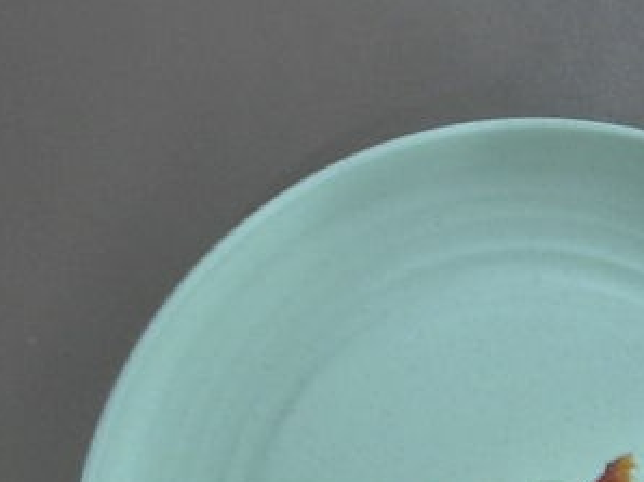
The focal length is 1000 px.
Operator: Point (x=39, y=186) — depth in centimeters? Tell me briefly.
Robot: Maybe 28.8 cm.
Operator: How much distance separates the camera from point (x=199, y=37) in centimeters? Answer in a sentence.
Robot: I'd say 28.8 cm.
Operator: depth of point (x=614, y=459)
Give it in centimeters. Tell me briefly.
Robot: Looks like 25.9 cm.
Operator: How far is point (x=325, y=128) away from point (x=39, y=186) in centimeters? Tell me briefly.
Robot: Around 8.2 cm, point to point.
